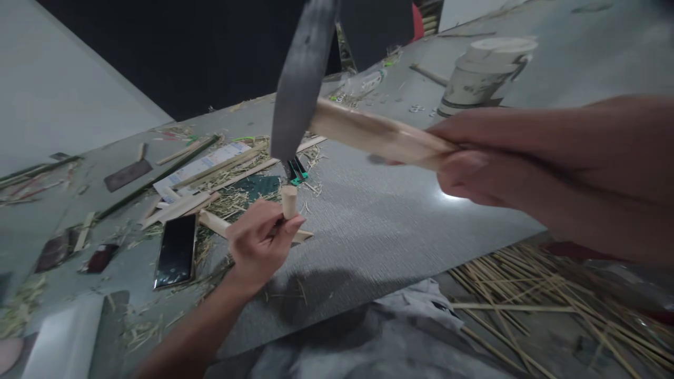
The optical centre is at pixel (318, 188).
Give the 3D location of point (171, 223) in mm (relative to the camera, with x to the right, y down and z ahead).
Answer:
(-319, 100, 361)

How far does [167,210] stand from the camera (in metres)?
0.39

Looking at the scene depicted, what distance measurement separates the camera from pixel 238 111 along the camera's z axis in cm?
63.7

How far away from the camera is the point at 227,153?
0.48 m

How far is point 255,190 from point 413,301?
1.448ft

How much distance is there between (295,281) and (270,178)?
0.28 meters

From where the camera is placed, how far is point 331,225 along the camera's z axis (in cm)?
30.8

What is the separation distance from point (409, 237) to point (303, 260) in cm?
18.5

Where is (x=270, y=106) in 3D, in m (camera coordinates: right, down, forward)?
(-0.176, -0.403, 0.613)

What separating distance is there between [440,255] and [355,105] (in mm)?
566

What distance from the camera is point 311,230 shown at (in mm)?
310

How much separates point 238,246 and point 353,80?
2.223 feet

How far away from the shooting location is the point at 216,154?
48.7cm

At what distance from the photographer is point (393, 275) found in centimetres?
24.8

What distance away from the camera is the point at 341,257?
27.3 centimetres

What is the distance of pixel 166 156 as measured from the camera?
54.0cm

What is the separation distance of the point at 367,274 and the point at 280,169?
1.104ft

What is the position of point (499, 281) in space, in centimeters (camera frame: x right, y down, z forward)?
(90.0, 60.7, 82.6)
